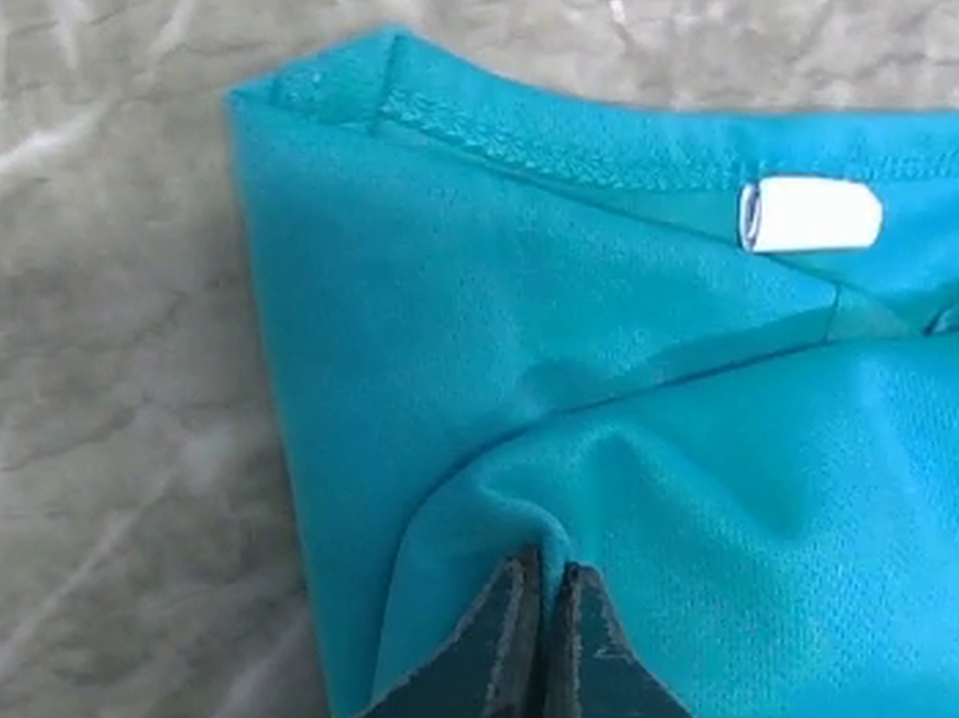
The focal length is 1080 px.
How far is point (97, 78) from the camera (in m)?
0.138
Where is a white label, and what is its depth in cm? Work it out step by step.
Position in the image: (782, 212)
Endpoints: (811, 176), (811, 250)
Apparent span = 250 - 176 = 74 px
Real span ≈ 1.3 cm
Distance from the camera = focal length * real span / apparent span = 1080 * 1.3 / 74 = 19.0 cm
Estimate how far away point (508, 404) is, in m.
0.164
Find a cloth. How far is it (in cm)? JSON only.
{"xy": [867, 486], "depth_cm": 17.2}
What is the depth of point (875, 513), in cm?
17.1
